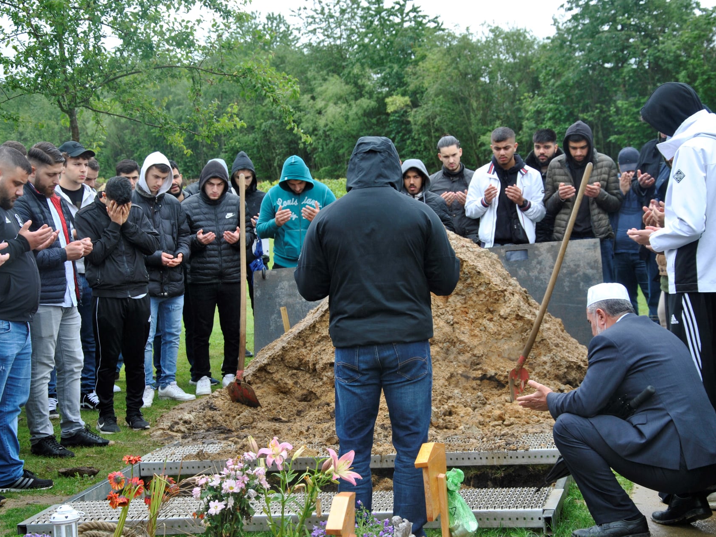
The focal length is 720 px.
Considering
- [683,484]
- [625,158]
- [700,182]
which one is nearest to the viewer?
[683,484]

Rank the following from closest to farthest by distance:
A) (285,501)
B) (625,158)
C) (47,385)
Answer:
(285,501) < (47,385) < (625,158)

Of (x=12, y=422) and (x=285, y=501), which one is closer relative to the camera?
(x=285, y=501)

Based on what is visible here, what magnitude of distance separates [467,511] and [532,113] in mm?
37288

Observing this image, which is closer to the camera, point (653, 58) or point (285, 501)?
point (285, 501)

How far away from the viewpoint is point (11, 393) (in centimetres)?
496

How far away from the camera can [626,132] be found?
1296 inches

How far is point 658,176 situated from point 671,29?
101ft

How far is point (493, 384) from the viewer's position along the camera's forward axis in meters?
5.98

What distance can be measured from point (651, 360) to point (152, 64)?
8.99 meters

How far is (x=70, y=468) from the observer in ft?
17.1

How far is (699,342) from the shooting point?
4.12 m

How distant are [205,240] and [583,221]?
4101 mm

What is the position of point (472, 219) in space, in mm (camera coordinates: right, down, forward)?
(1338, -568, 8364)

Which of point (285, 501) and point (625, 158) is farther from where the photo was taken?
point (625, 158)

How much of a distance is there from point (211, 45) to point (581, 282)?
6.57 meters

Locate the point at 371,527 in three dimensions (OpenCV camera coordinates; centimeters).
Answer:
(5, 106, 295)

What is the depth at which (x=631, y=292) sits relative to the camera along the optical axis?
27.0 ft

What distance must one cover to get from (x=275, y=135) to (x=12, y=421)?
159ft

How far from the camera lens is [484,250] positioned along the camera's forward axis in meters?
7.13

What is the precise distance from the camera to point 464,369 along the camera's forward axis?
607 cm

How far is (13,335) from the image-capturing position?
191 inches

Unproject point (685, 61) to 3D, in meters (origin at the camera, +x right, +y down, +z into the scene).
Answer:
(14.29, -9.04, 31.20)
